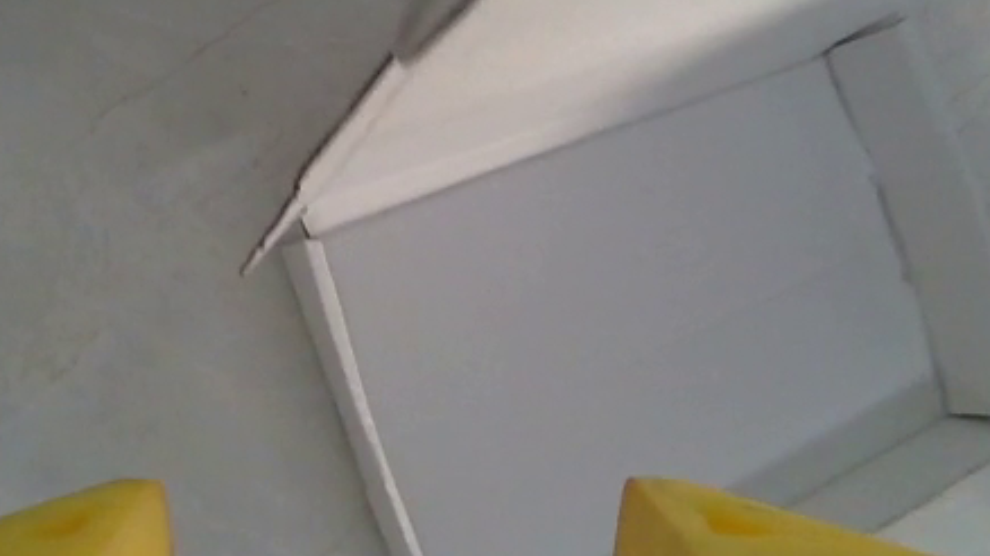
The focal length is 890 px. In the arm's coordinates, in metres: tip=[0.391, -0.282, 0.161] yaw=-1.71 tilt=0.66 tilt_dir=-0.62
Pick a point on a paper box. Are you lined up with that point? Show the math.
Paper box: at (649, 326)
Going straight down, the gripper lands at: (205, 399)
Offset right in the image ≈ 0.130 m
Offset up in the image ≈ 0.016 m
Image right, in the arm's axes = (cos(yaw), sin(yaw)) = (cos(-1.71), sin(-1.71)) = (-0.139, -0.990)
Image up, in the arm's axes = (-sin(yaw), cos(yaw)) = (0.990, -0.139)
Move = offset right × image right + offset up × image up = 0.130 × (-0.139, -0.990) + 0.016 × (0.990, -0.139) = (-0.002, -0.131) m
Target = tip + move = (0.391, -0.282) + (-0.002, -0.131) = (0.389, -0.413) m
Length of the move = √((-0.002)² + (-0.131)²) = 0.131 m
Lined up (within 0.02 m)? 0.131 ≥ 0.02, so no
